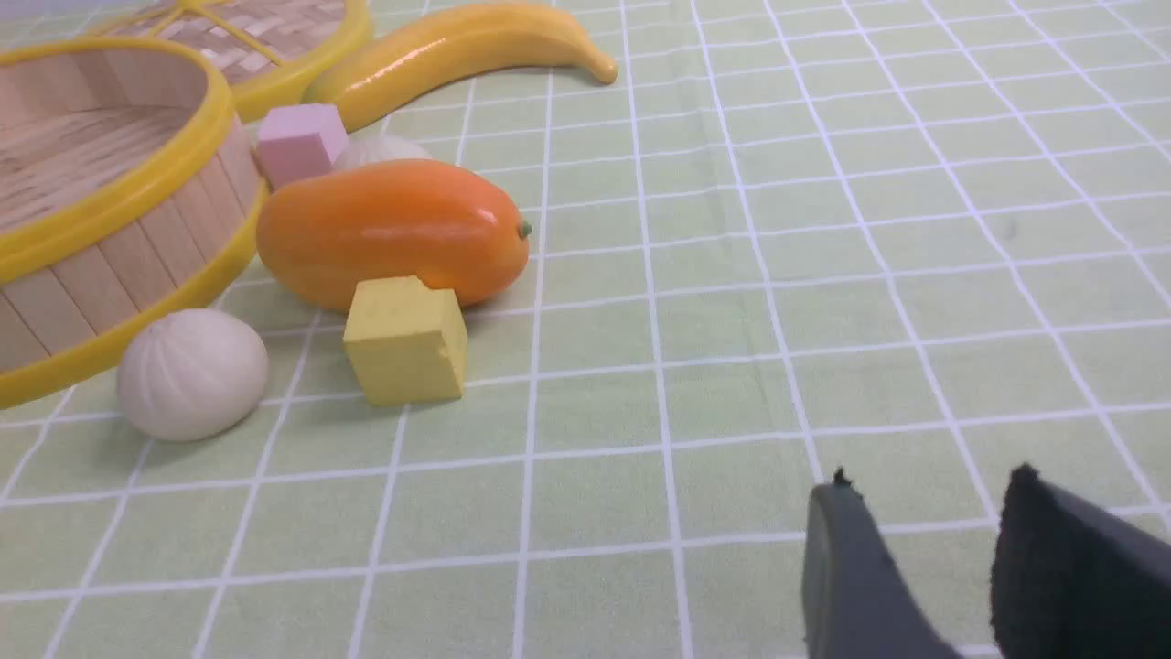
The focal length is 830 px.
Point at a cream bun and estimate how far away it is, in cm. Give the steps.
Pixel: (193, 372)
Opposite edges: (189, 308), (196, 439)
Span in pixels = √((196 - 189)² + (439 - 308)²) = 131 px
Real span ≈ 4.8 cm
Depth = focal length · real span / span in pixels = 830 · 4.8 / 131 = 30.4 cm
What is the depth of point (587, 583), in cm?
24.7
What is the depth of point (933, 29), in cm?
49.0
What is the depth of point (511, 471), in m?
0.281
